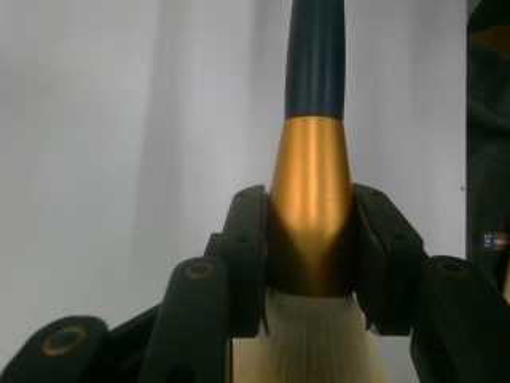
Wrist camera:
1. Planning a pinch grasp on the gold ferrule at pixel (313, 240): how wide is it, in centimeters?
1.9 cm.
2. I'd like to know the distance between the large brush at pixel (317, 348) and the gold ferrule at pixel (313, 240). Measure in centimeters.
2.3 cm.
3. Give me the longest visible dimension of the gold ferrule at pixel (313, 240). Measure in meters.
0.040 m.
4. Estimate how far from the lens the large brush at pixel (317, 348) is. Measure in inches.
2.8 in.
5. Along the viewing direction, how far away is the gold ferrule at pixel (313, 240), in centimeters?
7.7 cm.
